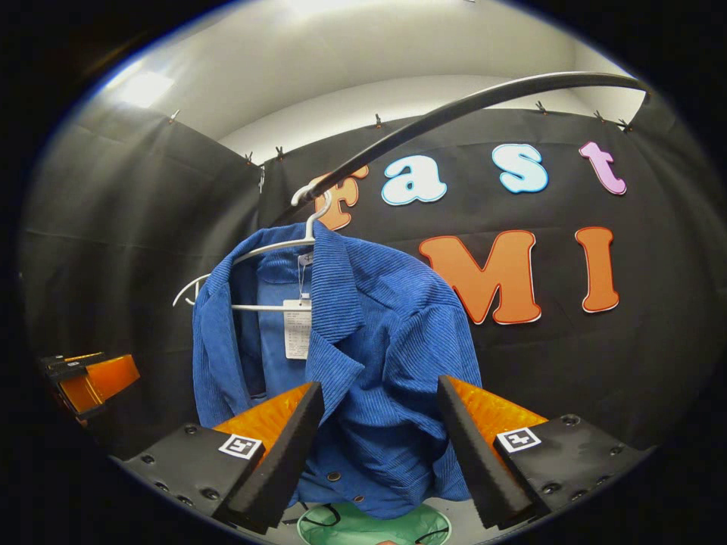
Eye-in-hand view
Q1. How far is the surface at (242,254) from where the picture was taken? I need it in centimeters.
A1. I'd say 33.2 centimeters.

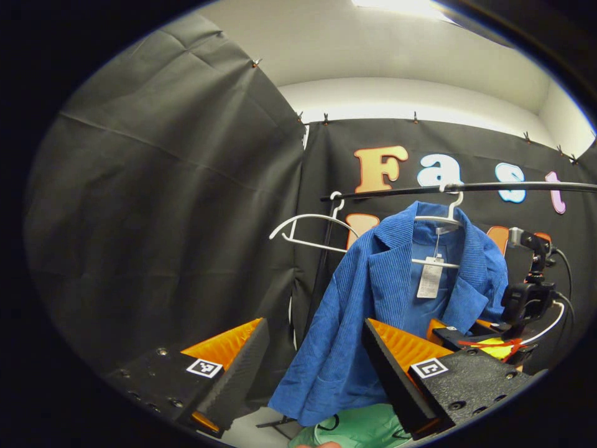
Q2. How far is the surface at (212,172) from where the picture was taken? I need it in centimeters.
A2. I'd say 61.8 centimeters.

